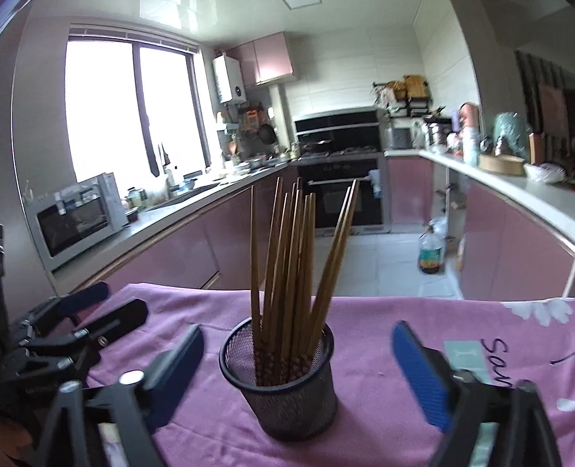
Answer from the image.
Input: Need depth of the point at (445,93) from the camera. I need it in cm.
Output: Around 159.4 cm.
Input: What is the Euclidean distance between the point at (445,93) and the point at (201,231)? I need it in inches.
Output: Around 86.1 in.
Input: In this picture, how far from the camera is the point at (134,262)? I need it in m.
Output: Around 0.714 m.
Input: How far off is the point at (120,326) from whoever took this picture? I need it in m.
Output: Around 0.107 m.
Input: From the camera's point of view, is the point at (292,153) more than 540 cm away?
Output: No.
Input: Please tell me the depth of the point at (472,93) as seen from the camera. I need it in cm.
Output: Around 108.4 cm.
